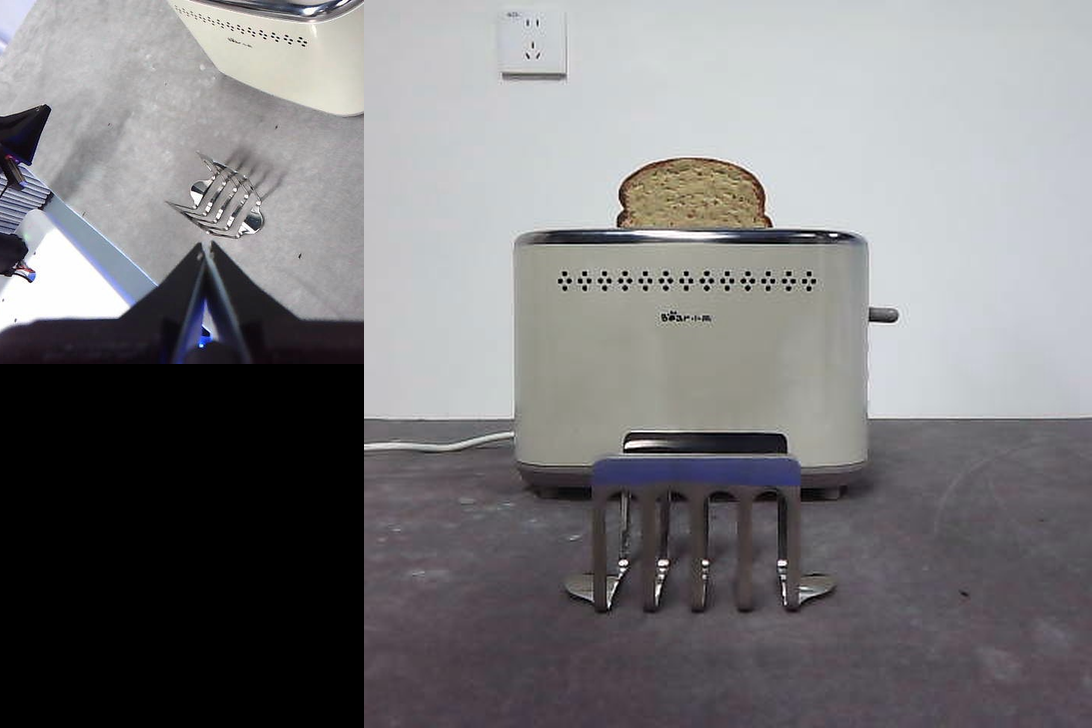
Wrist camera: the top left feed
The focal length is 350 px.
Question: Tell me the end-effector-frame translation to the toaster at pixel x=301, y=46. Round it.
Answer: right 8 cm / up 7 cm / forward 22 cm

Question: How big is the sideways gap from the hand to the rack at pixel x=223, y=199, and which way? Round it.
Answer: right 2 cm

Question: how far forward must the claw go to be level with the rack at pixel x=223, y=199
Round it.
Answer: 31 cm

